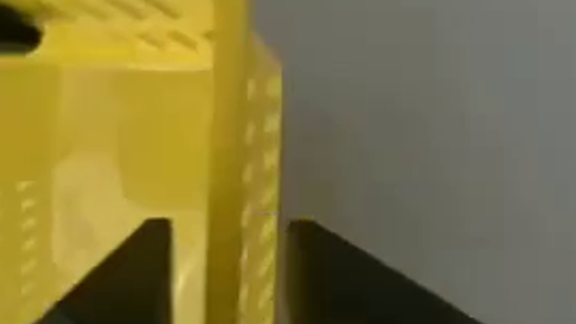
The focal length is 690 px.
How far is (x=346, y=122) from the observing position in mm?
185

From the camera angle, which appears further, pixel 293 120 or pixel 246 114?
pixel 293 120

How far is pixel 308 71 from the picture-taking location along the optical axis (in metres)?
0.186

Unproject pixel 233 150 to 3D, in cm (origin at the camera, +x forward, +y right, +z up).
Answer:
(9.0, -0.7, 0.2)

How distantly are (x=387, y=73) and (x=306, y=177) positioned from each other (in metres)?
0.034

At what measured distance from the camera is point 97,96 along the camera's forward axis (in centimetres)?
17.1

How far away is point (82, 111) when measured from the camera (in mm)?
172

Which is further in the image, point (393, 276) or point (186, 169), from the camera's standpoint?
point (186, 169)

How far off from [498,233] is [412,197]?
0.070 ft

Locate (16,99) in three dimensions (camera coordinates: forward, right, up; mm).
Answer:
(164, -68, 16)

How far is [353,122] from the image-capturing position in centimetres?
18.4

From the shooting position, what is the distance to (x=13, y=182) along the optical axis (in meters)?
0.164

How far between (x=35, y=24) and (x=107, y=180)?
0.057 meters

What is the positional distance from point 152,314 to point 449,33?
0.130 meters

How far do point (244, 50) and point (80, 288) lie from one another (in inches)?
1.44

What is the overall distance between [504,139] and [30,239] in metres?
0.121

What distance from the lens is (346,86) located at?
185 mm

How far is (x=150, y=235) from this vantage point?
96 mm

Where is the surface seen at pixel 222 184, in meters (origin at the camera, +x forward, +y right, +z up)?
(0.090, -0.009, -0.003)

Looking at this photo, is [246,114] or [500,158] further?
[500,158]

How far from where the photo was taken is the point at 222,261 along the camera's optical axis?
0.299 feet
